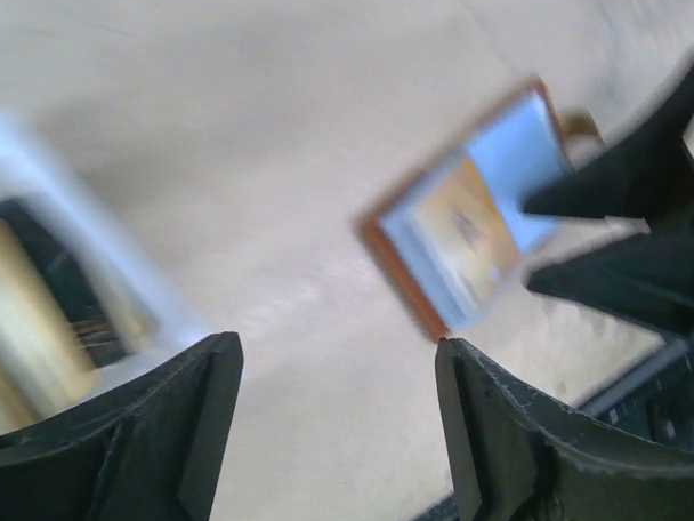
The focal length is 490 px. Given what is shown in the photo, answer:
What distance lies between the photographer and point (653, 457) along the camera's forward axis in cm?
5.9

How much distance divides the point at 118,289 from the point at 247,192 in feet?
0.258

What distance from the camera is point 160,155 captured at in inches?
9.36

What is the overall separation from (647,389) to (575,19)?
34.1 cm

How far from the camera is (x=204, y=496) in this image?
115 millimetres

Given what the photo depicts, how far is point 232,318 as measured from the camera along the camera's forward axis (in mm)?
268

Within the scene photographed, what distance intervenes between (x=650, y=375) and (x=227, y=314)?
411 millimetres

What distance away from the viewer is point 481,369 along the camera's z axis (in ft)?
0.356

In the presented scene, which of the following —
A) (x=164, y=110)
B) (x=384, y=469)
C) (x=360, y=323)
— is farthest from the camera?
(x=384, y=469)

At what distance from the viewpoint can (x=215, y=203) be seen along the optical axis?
0.253 meters

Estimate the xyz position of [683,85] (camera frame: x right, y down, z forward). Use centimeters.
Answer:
(17.8, -9.3, 25.1)

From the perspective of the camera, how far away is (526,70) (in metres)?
0.326

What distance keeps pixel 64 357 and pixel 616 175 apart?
0.990ft

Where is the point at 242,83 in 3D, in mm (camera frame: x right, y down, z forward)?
(-52, -89, 248)

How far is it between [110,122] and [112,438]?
19.1cm

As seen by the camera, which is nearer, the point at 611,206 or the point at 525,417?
the point at 525,417

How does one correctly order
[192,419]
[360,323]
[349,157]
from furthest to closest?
[360,323]
[349,157]
[192,419]

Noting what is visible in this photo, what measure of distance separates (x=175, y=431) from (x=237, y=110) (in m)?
0.189

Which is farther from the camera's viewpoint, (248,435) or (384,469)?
(384,469)

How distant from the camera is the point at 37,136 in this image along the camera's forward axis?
0.705 feet

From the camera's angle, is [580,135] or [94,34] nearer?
[94,34]

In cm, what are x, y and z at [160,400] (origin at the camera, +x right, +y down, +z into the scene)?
(-3.5, 2.6, 9.2)

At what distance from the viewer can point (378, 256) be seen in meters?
0.295
